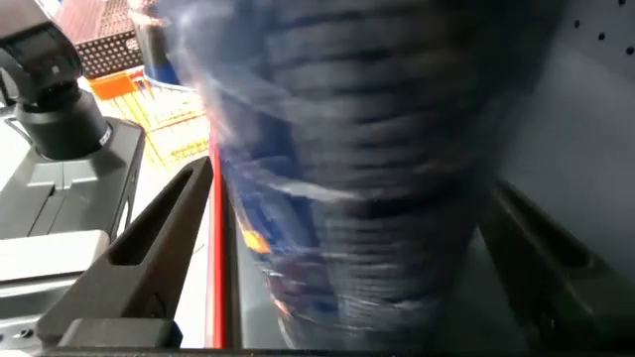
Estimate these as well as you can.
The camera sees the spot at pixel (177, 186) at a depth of 101 millimeters.
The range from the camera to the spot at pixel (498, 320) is 156 millimeters.
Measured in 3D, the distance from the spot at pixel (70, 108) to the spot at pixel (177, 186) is 387 millimeters.
